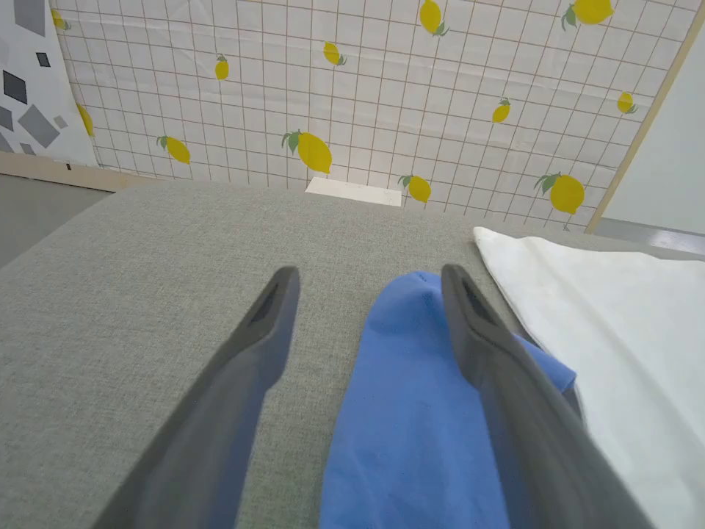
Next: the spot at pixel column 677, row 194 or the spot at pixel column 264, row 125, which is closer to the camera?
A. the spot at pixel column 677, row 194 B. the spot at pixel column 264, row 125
B
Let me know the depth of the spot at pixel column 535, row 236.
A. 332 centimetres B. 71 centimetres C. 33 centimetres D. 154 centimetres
C
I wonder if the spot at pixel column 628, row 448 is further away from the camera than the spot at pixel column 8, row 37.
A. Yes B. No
B
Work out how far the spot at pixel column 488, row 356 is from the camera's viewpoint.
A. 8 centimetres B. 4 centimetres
A
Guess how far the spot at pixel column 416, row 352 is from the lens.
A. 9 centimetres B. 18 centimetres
B
